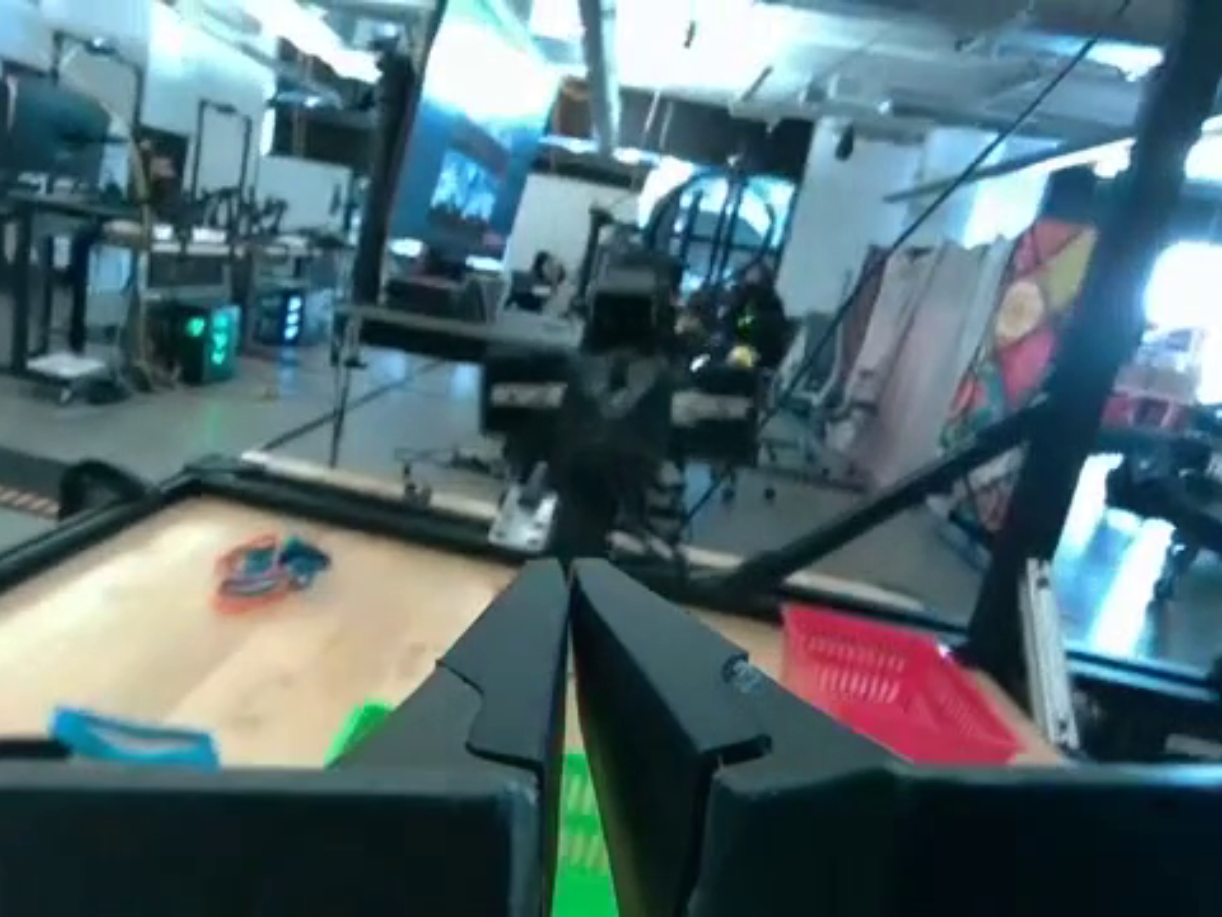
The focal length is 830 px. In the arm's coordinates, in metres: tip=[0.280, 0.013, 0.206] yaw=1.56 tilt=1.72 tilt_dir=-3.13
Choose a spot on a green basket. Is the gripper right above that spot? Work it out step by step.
Green basket: pixel (584, 857)
Where the gripper would land: below the image
Gap right in the image ≈ 0.065 m
Gap up in the image ≈ 0.219 m
Image right, in the arm's axes = (cos(yaw), sin(yaw)) = (cos(1.56), sin(1.56)) = (0.011, 1.000)
Image up, in the arm's axes = (-sin(yaw), cos(yaw)) = (-1.000, 0.011)
Move = gap right × image right + gap up × image up = 0.065 × (0.011, 1.000) + 0.219 × (-1.000, 0.011) = (-0.218, 0.067) m
Goal = tip + move = (0.280, 0.013) + (-0.218, 0.067) = (0.062, 0.080) m
Length of the move = √((-0.218)² + 0.067²) = 0.228 m
Lined up (within 0.02 m)? 0.228 ≥ 0.02, so no
